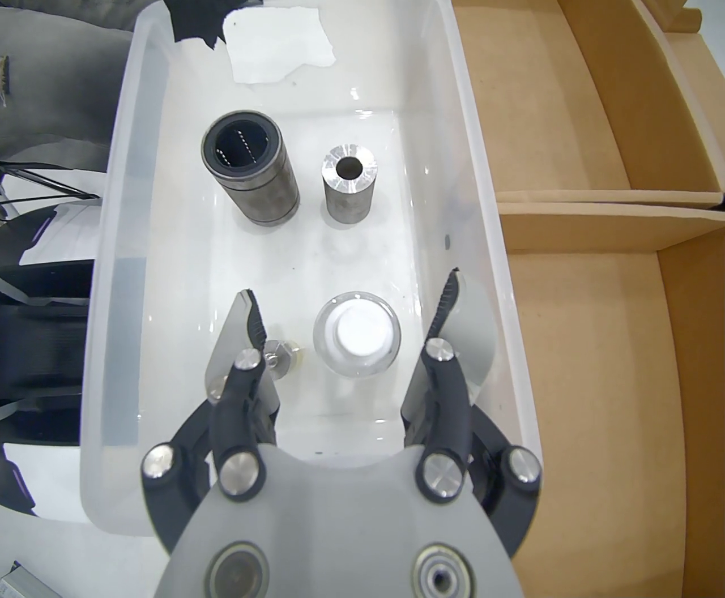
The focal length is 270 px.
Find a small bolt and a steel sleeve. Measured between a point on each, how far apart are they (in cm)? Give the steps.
Small bolt: at (281, 357), depth ≈ 16.9 cm
Steel sleeve: at (349, 184), depth ≈ 18.2 cm
Gap in the image plane ≈ 12.2 cm
Depth gap = 18.2 - 16.9 = 1.3 cm
Total distance = √(gap in the image plane² + depth gap²) = √(12.2² + 1.3²) = 12.3 cm
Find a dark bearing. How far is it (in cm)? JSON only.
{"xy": [248, 166], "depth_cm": 16.3}
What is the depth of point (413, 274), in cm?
22.7
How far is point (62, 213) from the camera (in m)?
0.476
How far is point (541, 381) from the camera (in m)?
0.207
